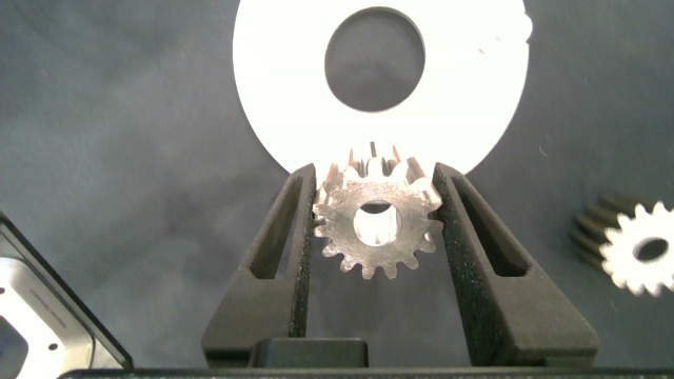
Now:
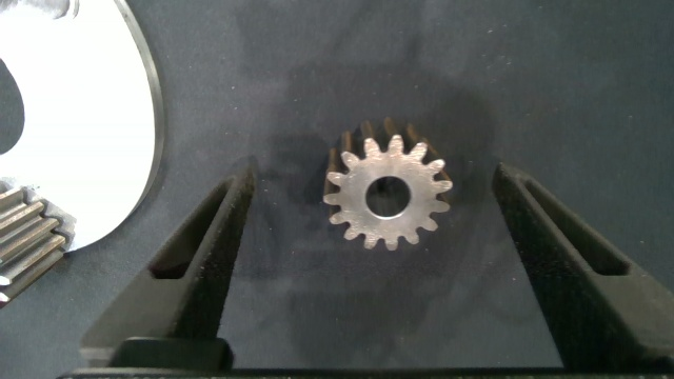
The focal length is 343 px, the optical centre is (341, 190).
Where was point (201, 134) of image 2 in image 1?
[508, 159]
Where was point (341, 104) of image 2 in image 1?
[617, 178]
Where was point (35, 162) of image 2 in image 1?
[388, 131]
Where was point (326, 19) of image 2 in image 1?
[640, 120]
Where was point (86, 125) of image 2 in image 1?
[445, 122]
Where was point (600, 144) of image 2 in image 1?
out of view
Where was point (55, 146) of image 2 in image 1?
[411, 127]
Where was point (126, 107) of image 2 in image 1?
[481, 122]
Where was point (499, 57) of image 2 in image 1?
out of view
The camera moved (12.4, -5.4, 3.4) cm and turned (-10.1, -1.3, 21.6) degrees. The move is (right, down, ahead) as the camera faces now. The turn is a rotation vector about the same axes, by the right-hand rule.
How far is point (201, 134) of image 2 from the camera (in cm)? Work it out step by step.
Same point in image 1: (508, 159)
Lens distortion: small
Corrected for the turn = (508, 159) rotated by (10.1, 1.3, -21.6) degrees = (490, 32)
Disparity in x = 490 - 201 = 289 px
Pixels from centre = 490 - 341 = 149 px
Depth = (focal length · move right - pixels from centre · move ahead) / disparity = (343 · 12.4 - 149 · 3.4) / 289 = (4253.2 - 506.6) / 289 = 3746.6 / 289 = 13.0 cm
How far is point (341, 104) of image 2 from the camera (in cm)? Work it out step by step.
Same point in image 1: (617, 178)
Lens distortion: small
Corrected for the turn = (617, 178) rotated by (10.1, 1.3, -21.6) degrees = (607, 6)
Disparity in x = 607 - 341 = 266 px
Pixels from centre = 607 - 341 = 266 px
Depth = (focal length · move right - pixels from centre · move ahead) / disparity = (343 · 12.4 - 266 · 3.4) / 266 = (4253.2 - 904.4) / 266 = 3348.8 / 266 = 12.6 cm
